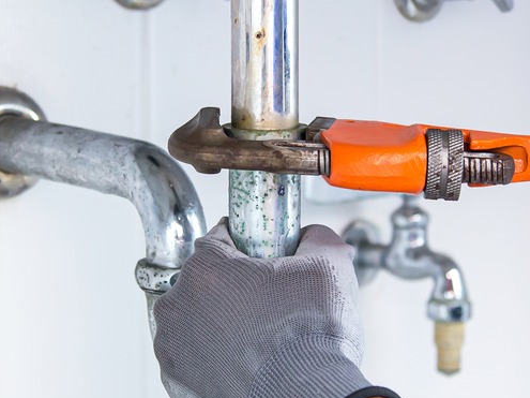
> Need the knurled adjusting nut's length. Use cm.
3.2 cm
